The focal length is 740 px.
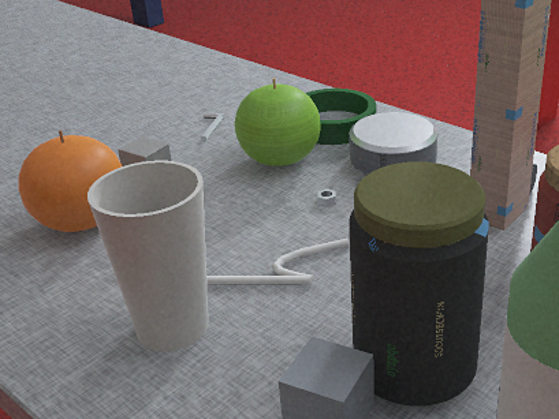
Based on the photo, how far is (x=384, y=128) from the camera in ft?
2.313

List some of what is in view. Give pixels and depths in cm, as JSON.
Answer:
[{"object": "box", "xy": [510, 79], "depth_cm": 53.8}]

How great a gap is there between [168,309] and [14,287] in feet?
0.536

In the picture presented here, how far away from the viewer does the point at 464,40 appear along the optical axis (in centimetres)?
276.7

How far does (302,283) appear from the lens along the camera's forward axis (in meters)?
0.564

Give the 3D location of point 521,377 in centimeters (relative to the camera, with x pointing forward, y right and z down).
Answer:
(32.7, 10.9, 7.6)

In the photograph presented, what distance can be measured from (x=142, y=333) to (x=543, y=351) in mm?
289

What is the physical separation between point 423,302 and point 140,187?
0.696 feet

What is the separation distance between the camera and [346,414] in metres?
0.416

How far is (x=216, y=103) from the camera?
871 mm

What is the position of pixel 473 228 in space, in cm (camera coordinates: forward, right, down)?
(39.4, 10.5, 1.1)

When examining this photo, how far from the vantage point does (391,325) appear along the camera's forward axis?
1.373ft

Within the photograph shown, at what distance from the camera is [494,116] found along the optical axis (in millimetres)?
562

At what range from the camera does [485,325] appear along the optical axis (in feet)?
1.670
